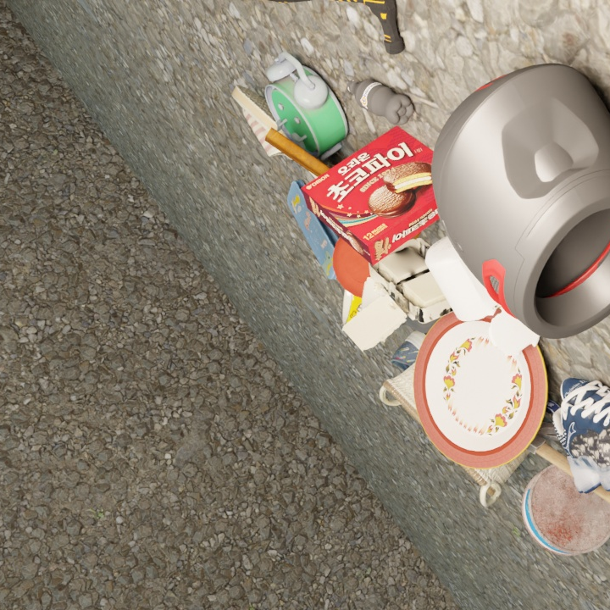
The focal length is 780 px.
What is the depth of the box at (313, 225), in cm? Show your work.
Endpoints: (288, 192), (335, 275)
Physical size ≈ 17.1 cm
Size in the image = √((335 − 288)² + (275 − 192)²) = 95 px
Distance from the camera = focal length × physical size / size in the image = 780 × 17.1 / 95 = 140.4 cm
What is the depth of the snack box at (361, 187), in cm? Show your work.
Endpoints: (325, 222), (432, 150)
Physical size ≈ 15.7 cm
Size in the image = √((432 − 325)² + (222 − 150)²) = 129 px
Distance from the camera = focal length × physical size / size in the image = 780 × 15.7 / 129 = 94.9 cm
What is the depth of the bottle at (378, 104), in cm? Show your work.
Endpoints: (351, 85), (412, 115)
Physical size ≈ 8.3 cm
Size in the image = √((412 − 351)² + (115 − 85)²) = 68 px
Distance from the camera = focal length × physical size / size in the image = 780 × 8.3 / 68 = 95.2 cm
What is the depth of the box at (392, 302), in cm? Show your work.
Endpoints: (342, 307), (450, 307)
Physical size ≈ 15.3 cm
Size in the image = 450 − 342 = 108 px
Distance from the camera = focal length × physical size / size in the image = 780 × 15.3 / 108 = 110.5 cm
